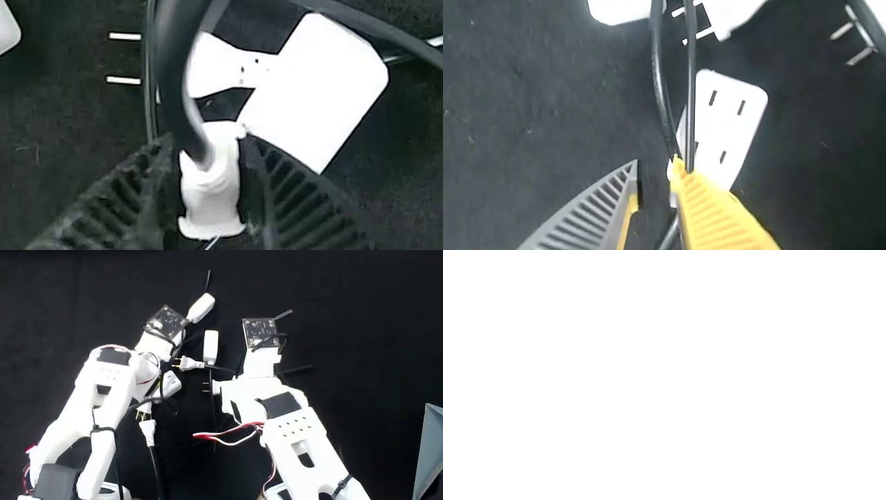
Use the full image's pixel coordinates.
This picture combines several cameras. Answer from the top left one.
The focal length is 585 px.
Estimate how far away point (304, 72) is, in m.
0.155
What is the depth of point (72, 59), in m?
0.180
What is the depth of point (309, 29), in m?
0.155
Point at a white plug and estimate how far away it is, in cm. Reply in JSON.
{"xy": [211, 206], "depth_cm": 12.4}
